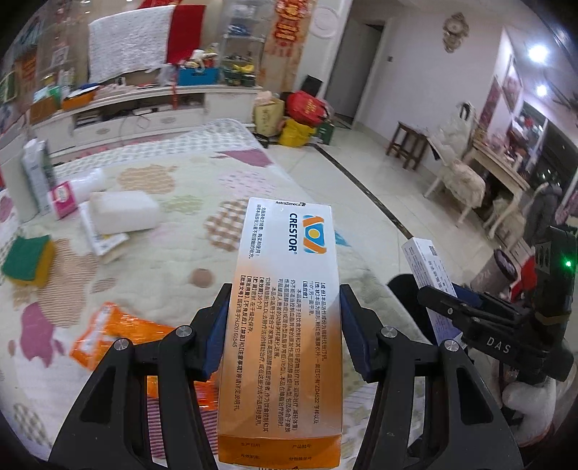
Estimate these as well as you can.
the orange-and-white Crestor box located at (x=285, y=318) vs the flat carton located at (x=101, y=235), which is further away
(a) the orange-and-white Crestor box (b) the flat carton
b
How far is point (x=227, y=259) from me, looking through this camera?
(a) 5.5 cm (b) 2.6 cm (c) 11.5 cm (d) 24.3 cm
d
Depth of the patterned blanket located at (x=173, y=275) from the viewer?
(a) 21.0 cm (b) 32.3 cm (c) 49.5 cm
a
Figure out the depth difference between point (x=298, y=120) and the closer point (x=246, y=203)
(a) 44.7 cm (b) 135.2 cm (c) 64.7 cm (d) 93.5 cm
b
